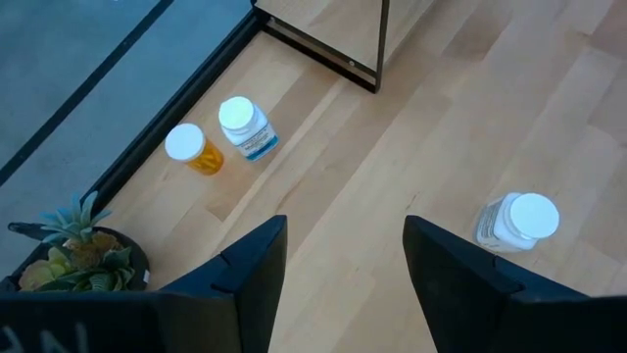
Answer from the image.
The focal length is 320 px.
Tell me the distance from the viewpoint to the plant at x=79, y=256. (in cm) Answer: 29.5
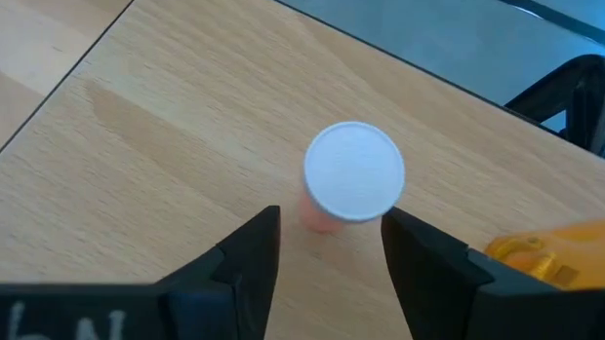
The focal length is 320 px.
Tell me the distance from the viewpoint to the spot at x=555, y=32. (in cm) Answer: 130.8
